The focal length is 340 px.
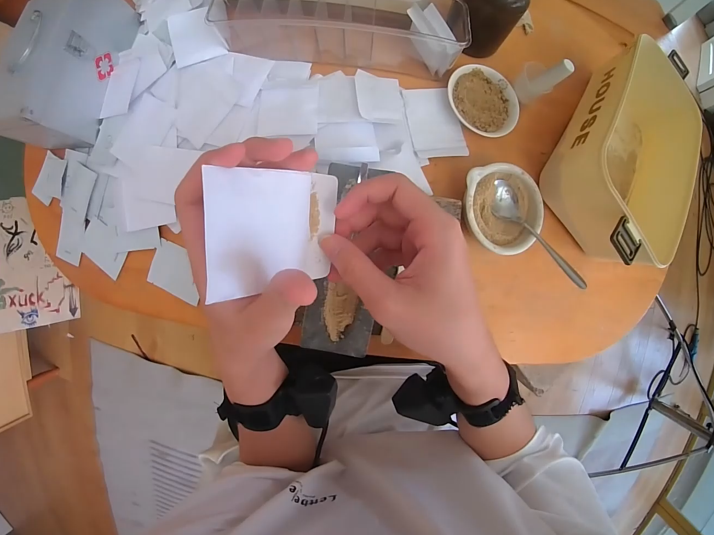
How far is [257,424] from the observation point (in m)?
0.256

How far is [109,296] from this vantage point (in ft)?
1.181

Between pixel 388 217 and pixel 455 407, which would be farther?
pixel 455 407

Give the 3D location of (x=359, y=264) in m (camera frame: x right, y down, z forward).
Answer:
(0.001, -0.002, 0.192)

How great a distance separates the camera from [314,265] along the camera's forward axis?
210 mm

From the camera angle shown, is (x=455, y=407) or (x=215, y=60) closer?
(x=455, y=407)

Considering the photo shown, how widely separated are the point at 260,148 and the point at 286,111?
202 millimetres

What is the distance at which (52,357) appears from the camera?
980mm

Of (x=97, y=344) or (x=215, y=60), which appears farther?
(x=97, y=344)

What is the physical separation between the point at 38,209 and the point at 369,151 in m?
0.508

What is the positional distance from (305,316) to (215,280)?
0.146 meters

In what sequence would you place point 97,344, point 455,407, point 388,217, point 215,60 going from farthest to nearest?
point 97,344 → point 215,60 → point 455,407 → point 388,217

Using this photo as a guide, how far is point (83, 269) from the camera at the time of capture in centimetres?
35.7

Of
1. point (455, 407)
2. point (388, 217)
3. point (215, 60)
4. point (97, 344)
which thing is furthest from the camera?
point (97, 344)

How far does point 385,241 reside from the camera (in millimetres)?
227

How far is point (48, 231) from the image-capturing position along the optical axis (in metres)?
0.352

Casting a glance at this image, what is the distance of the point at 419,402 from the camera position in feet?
0.829

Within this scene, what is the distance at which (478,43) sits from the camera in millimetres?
334

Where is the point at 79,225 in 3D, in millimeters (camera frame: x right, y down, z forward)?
(-378, -55, 345)

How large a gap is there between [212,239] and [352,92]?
0.924 feet

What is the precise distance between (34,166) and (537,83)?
730mm

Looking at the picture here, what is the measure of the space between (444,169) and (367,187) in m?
0.220

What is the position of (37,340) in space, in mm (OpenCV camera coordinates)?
(-1411, 367, 982)
